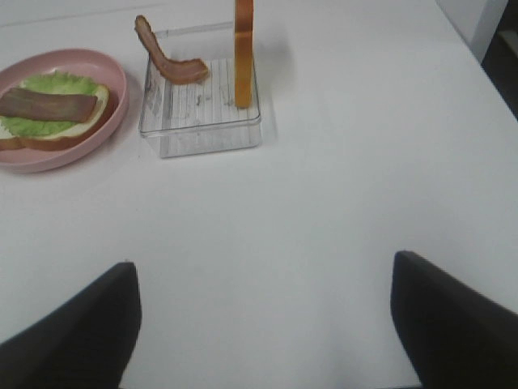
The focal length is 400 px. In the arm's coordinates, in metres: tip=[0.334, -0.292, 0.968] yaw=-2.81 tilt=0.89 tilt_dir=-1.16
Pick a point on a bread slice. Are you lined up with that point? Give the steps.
Bread slice: pixel (65, 139)
Going straight down, the gripper lands at: (280, 367)
Error right in the picture ≈ -0.240 m
Error up in the picture ≈ 0.242 m
Picture right, in the arm's axes = (cos(yaw), sin(yaw)) = (cos(-2.81), sin(-2.81)) = (-0.946, -0.326)
Picture up, in the arm's axes = (-sin(yaw), cos(yaw)) = (0.326, -0.946)
Move = error right * picture right + error up * picture up = -0.240 * (-0.946, -0.326) + 0.242 * (0.326, -0.946) = (0.306, -0.151) m
Target = tip + move = (0.334, -0.292) + (0.306, -0.151) = (0.640, -0.443) m
Length of the move = sqrt(0.306^2 + (-0.151)^2) = 0.341 m
Lined up (within 0.02 m)? 0.341 >= 0.02, so no
